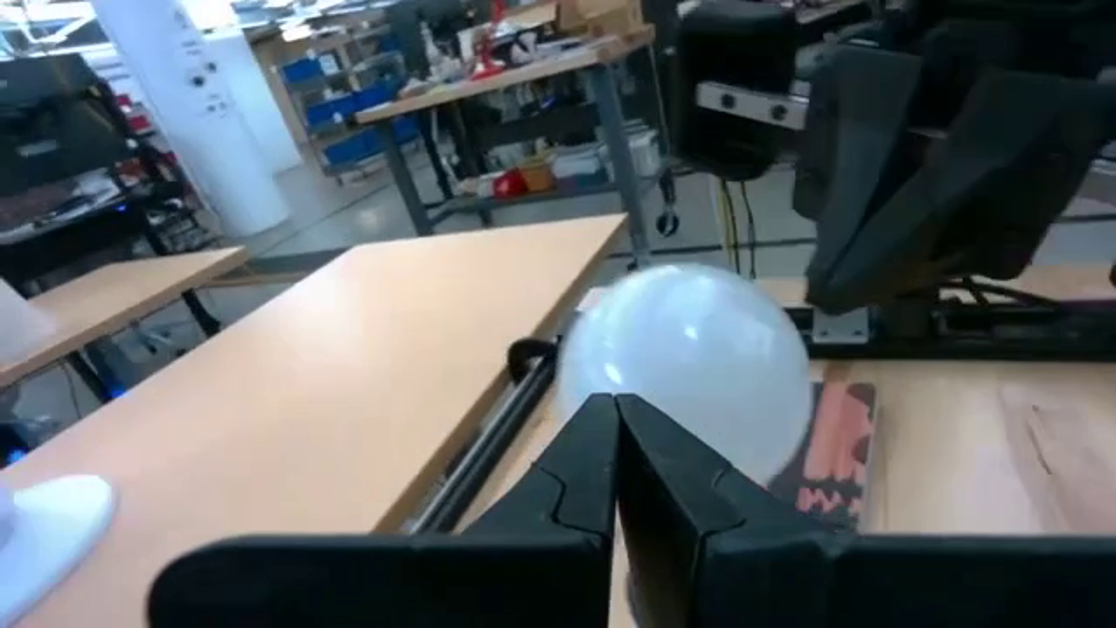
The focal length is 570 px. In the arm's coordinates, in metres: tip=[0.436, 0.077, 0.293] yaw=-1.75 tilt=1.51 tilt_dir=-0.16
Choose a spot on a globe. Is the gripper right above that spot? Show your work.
Globe: pixel (687, 356)
Spot straight below the gripper: below the picture
Gap right in the picture ≈ 0.019 m
Gap up in the picture ≈ 0.021 m
Picture right, in the arm's axes = (cos(yaw), sin(yaw)) = (cos(-1.75), sin(-1.75)) = (-0.178, -0.984)
Picture up, in the arm's axes = (-sin(yaw), cos(yaw)) = (0.984, -0.178)
Move = gap right * picture right + gap up * picture up = 0.019 * (-0.178, -0.984) + 0.021 * (0.984, -0.178) = (0.017, -0.022) m
Goal = tip + move = (0.436, 0.077) + (0.017, -0.022) = (0.453, 0.055) m
Length of the move = sqrt(0.017^2 + (-0.022)^2) = 0.028 m
Lined up (within 0.02 m)? 0.028 >= 0.02, so no
